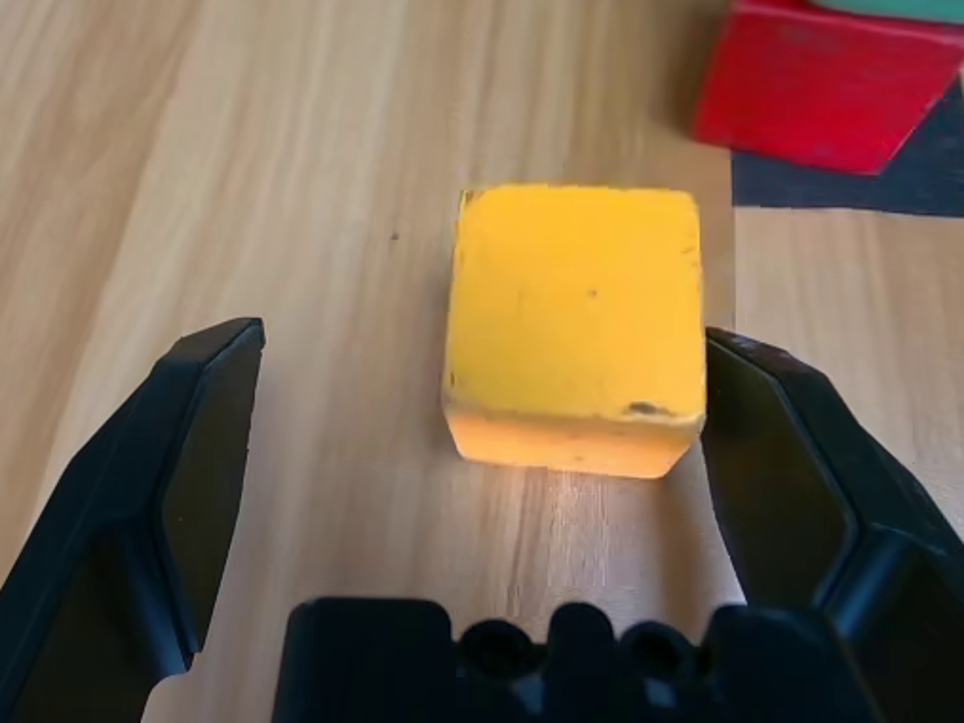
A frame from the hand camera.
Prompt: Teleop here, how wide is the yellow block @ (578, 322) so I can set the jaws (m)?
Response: 0.039 meters

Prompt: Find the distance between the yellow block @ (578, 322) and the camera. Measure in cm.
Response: 11.6 centimeters

